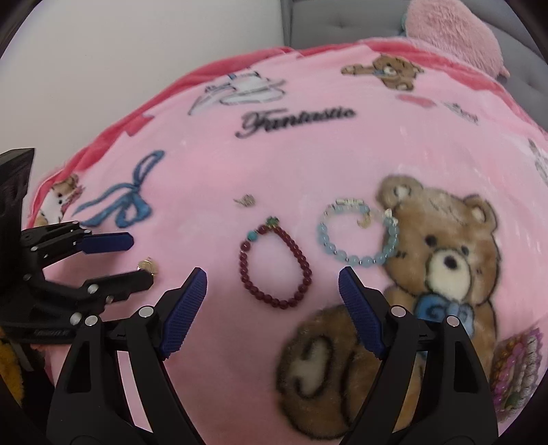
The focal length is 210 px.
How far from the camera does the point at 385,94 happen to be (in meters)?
0.289

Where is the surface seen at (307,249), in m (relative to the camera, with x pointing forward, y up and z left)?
(0.148, -0.024, -0.025)

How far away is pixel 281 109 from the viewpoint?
28.1 centimetres

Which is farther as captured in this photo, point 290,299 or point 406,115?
point 406,115

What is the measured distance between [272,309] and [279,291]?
0.043ft

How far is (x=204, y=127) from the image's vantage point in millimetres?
291

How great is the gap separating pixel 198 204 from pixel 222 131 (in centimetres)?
13.4

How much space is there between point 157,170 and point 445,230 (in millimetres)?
320

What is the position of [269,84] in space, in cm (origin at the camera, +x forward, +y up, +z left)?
(35.6, 25.8, 0.6)

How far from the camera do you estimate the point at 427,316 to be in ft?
0.306

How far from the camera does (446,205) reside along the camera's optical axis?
0.471ft

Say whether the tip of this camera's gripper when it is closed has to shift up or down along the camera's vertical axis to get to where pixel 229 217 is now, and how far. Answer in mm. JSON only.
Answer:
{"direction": "up", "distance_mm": 35}

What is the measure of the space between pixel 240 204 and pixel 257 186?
0.025m

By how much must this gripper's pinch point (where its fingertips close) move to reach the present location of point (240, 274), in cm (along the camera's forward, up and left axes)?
(1.6, -0.4, 2.4)

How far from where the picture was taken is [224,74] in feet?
1.730

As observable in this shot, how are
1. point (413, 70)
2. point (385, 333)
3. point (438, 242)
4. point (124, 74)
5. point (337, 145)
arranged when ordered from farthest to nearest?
point (124, 74) > point (413, 70) > point (337, 145) > point (438, 242) > point (385, 333)

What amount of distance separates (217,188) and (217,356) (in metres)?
0.154

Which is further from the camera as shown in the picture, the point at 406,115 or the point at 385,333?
the point at 406,115

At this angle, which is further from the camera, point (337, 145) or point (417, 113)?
point (417, 113)

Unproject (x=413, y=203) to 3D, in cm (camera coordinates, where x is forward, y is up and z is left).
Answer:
(15.3, 1.1, -12.2)

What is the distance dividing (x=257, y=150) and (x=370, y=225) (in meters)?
0.150

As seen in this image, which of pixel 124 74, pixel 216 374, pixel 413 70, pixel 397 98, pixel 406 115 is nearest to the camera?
pixel 216 374

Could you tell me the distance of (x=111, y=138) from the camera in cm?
40.0

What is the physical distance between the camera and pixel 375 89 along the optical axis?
0.310 meters

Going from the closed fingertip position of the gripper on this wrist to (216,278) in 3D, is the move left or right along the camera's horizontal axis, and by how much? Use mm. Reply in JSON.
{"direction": "left", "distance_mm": 42}

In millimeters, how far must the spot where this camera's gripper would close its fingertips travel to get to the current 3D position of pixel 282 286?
11

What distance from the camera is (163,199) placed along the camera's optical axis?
0.210m
